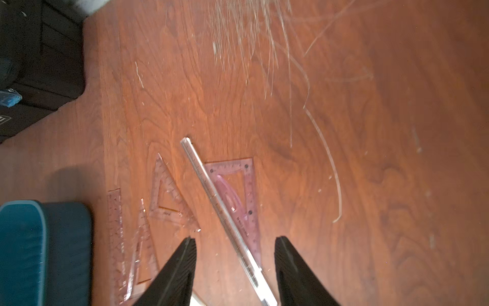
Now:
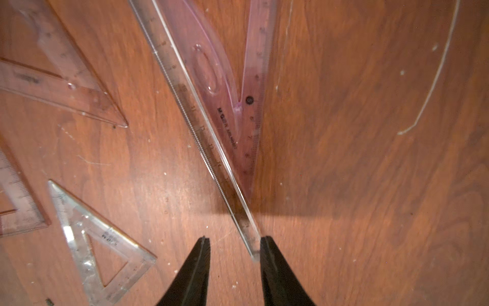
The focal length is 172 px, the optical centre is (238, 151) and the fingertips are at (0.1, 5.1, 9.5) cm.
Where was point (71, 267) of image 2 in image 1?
out of view
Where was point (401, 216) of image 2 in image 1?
[366, 280]
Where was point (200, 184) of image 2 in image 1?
[233, 261]
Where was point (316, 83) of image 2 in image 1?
[279, 201]
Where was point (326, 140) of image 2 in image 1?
[294, 229]
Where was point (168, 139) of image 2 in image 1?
[217, 235]
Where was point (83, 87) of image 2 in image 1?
[184, 214]
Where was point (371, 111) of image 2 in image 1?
[312, 210]
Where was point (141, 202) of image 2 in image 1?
[205, 273]
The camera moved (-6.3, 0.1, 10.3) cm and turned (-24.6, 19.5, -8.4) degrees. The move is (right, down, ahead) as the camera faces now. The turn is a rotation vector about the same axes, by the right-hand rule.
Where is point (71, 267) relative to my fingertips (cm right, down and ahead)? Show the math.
Match in image 1: out of view, so can't triangulate
Depth by eye ≈ 12.8 cm
Right of the camera ≈ -12.4 cm
Down from the camera ≈ 8.1 cm
Offset = (right, down, depth) − fingertips = (-12.4, 8.1, 12.8) − (0.1, 5.1, 9.5) = (-12.5, 3.0, 3.3) cm
If I closed now, would that point be between the fingertips? no
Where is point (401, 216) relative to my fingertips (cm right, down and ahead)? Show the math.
Match in image 1: (366, 280)
Lens distortion: small
Without the rotation = (366, 280) rotated by (24.6, -19.5, 8.4) degrees = (268, 187)
Parallax in x = 268 − 401 = -133 px
Pixels from centre = 268 − 238 = 30 px
Depth = (focal length × move right − pixels from centre × move ahead) / parallax = (172 × (-6.3) − 30 × 10.3) / (-133) = (-1083.6 − 309) / (-133) = -1392.6 / (-133) = 10.5 cm
Right of the camera ≈ 10.0 cm
Down from the camera ≈ 3.7 cm
Offset = (right, down, depth) − fingertips = (10.0, 3.7, 10.5) − (0.1, 5.1, 9.5) = (9.9, -1.4, 1.0) cm
If I closed now, would that point be between the fingertips? no
